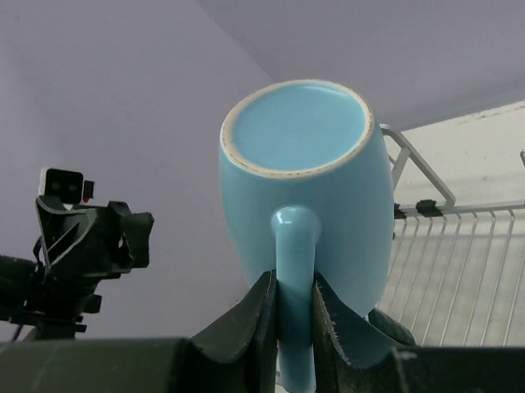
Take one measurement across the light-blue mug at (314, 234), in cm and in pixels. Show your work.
Actual span ≈ 6.6 cm
Endpoints: (235, 249), (392, 220)
Span in the image = √((392 - 235)² + (249 - 220)²) = 160 px
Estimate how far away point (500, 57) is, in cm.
59.5
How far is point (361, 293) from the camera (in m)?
0.157
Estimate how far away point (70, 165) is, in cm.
70.6
